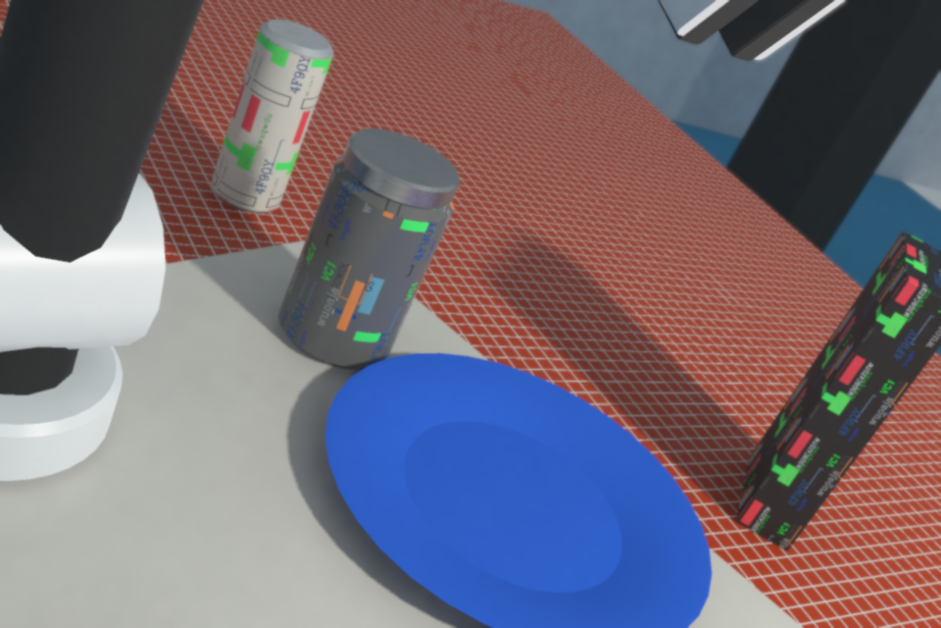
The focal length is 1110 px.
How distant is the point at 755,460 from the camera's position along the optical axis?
2.582 feet

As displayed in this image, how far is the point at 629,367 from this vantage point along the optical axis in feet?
2.816

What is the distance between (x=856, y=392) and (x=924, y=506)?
0.239m

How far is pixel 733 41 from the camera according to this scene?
23.2 centimetres

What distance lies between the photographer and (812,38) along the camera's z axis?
3383mm

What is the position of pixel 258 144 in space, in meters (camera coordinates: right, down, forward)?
(-0.150, -0.120, 0.789)

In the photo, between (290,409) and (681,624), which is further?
(290,409)

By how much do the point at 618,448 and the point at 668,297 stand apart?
0.989 feet

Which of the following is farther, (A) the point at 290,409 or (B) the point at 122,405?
(A) the point at 290,409

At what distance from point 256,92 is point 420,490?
31.7 centimetres

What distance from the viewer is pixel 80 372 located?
54.7 centimetres

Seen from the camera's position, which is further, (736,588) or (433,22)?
(433,22)

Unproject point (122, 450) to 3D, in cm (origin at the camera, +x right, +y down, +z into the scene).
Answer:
(-17.7, 6.9, 56.4)

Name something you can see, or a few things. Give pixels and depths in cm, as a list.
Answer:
- jar [368,248]: 65.0 cm
- plate [515,497]: 65.4 cm

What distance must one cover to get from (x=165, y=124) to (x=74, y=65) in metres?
0.481

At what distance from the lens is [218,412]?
618 mm

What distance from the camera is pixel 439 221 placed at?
2.154 ft

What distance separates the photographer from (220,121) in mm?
930
